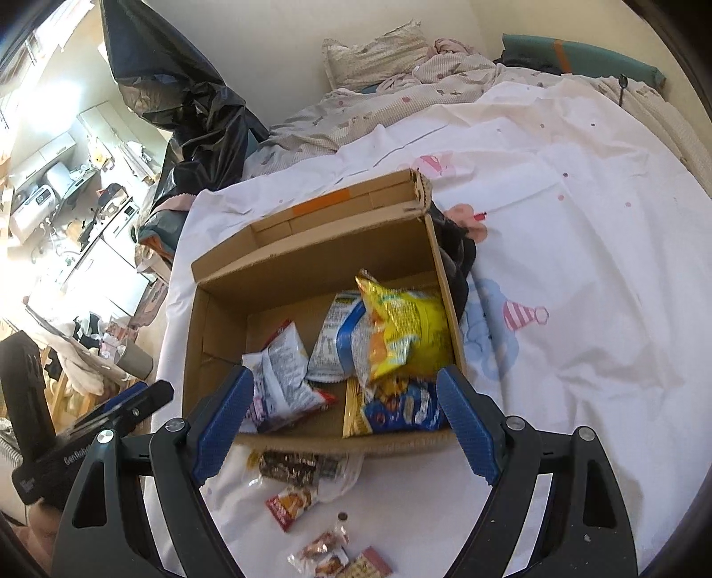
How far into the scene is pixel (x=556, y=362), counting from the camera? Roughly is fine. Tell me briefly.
Pixel (x=556, y=362) appears at a camera distance of 8 inches.
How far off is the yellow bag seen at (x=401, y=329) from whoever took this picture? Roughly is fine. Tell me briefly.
In this image, the depth of the yellow bag seen at (x=401, y=329) is roughly 8 inches.
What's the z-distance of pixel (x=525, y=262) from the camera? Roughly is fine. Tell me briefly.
The distance from the camera to pixel (x=525, y=262) is 11 inches.
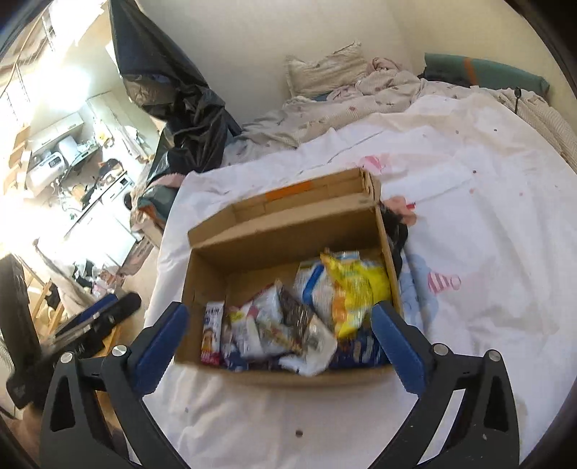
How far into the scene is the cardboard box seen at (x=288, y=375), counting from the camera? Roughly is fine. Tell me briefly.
The cardboard box seen at (x=288, y=375) appears at a camera distance of 8 inches.
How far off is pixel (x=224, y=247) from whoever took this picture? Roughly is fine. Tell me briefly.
In this image, the depth of pixel (x=224, y=247) is roughly 13 inches.
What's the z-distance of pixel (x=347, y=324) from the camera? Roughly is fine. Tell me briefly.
The distance from the camera to pixel (x=347, y=324) is 8 inches.
